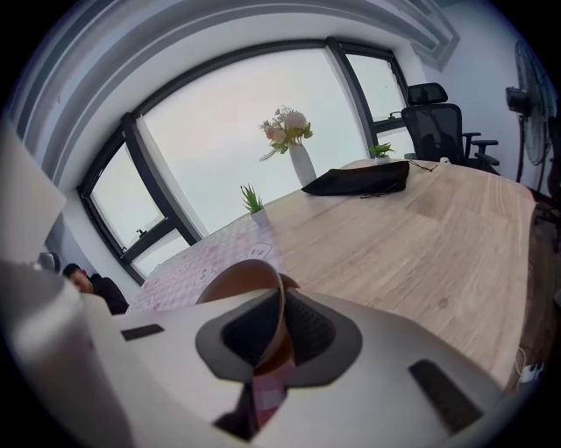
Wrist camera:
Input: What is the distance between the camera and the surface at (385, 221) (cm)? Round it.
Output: 21 centimetres.
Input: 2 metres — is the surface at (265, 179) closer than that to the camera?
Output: Yes.
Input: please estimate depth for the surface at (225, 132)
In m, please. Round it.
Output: 0.75 metres.
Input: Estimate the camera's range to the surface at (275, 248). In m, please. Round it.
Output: 0.29 metres.
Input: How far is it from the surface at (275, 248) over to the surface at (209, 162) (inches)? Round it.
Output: 34 inches.
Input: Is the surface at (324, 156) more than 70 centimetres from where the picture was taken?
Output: Yes.
